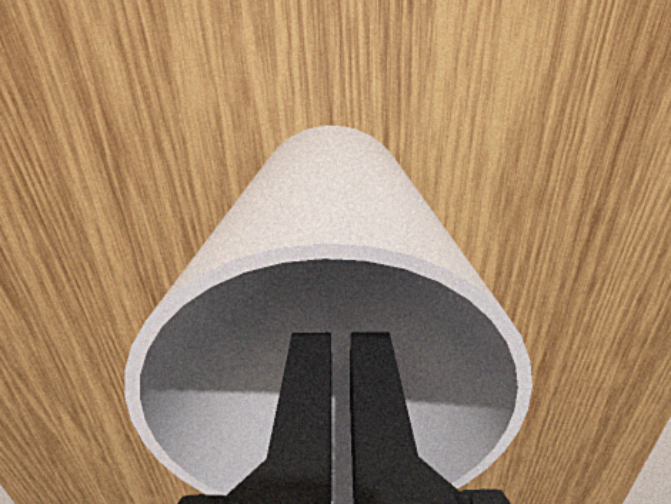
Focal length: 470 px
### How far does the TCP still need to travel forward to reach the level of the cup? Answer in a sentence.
That'd be 4.3 centimetres.

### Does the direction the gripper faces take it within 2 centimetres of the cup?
No

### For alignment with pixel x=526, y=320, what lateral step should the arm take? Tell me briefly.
Maybe 9.4 centimetres to the right.

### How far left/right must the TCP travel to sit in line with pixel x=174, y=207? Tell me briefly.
Roughly 6.9 centimetres to the left for pixel x=174, y=207.

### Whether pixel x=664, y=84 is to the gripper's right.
Yes

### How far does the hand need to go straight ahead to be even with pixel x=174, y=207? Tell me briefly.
Approx. 9.6 centimetres.

